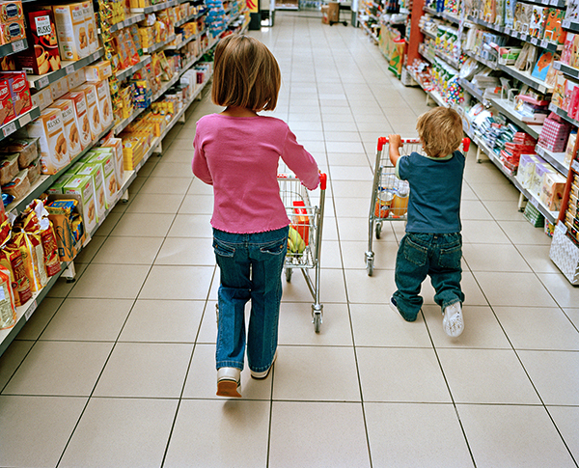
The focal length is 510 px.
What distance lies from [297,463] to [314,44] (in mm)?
12477

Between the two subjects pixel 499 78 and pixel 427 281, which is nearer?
pixel 427 281

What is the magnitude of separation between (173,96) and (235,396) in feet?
14.9

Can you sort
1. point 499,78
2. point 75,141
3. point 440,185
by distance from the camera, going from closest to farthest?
1. point 440,185
2. point 75,141
3. point 499,78

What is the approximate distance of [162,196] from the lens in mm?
4535

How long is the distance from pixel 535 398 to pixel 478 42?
4557 mm

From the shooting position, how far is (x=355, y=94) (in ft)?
27.0

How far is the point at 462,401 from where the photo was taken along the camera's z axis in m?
2.40

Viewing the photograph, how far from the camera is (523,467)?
208 cm

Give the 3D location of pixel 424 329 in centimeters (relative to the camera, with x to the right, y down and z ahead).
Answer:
(77, 55, 291)

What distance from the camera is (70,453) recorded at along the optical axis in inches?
82.7

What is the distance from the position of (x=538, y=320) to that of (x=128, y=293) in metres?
2.50

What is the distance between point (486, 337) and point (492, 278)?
683mm

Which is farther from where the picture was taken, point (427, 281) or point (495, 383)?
point (427, 281)

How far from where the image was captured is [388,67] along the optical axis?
10.3 metres

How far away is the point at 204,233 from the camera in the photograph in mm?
3928

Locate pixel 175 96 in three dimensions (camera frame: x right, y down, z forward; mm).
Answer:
(-1350, -1618, 5969)

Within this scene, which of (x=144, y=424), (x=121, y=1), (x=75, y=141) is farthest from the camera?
(x=121, y=1)

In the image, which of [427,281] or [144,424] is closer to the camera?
[144,424]

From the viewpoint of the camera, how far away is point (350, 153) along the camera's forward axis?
5621 millimetres

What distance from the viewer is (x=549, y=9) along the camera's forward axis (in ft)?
13.2

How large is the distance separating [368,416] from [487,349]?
2.86ft

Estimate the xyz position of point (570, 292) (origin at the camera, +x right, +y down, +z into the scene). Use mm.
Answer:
(1816, 380, 3264)
